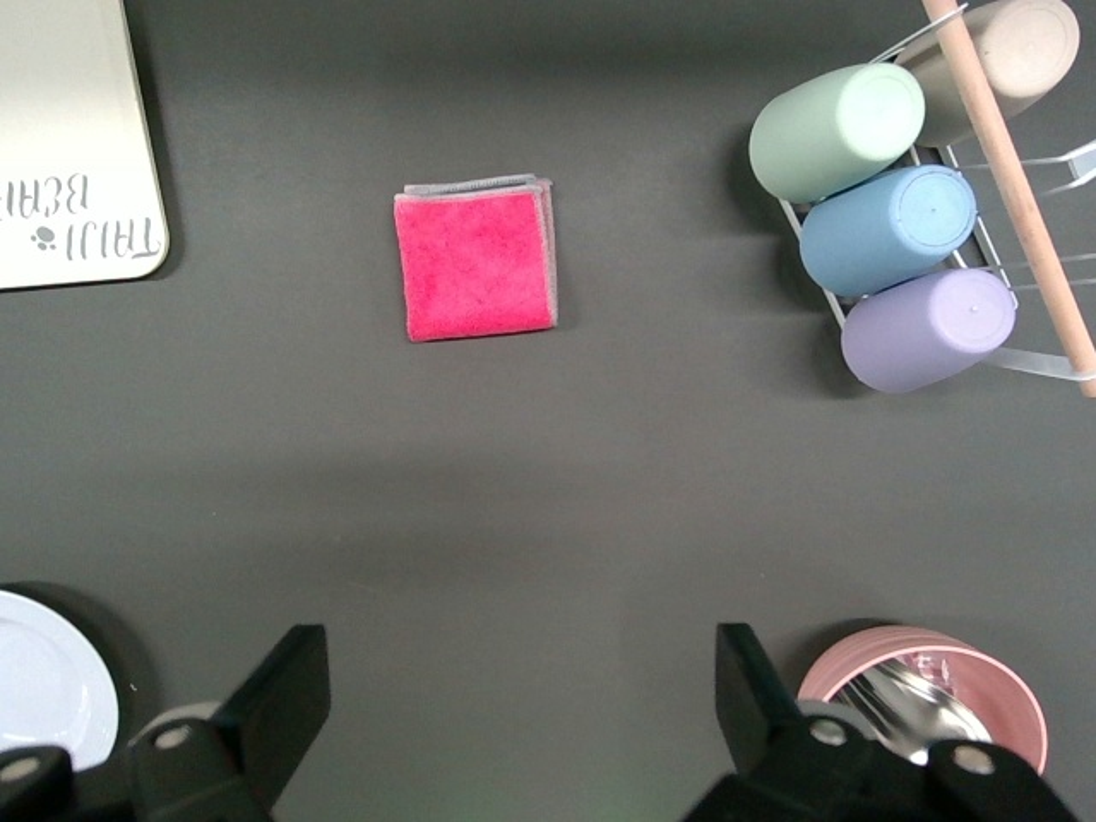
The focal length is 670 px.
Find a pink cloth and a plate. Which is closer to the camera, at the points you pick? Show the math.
Pink cloth: at (476, 247), depth ~ 52.2 cm
Plate: at (59, 697), depth ~ 60.9 cm
Compare the depths: 52.2 < 60.9
Answer: pink cloth
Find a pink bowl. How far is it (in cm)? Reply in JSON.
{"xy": [1006, 706], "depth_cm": 52.4}
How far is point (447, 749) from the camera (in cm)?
63.0
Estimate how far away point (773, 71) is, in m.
0.509
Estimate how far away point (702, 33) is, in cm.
50.5
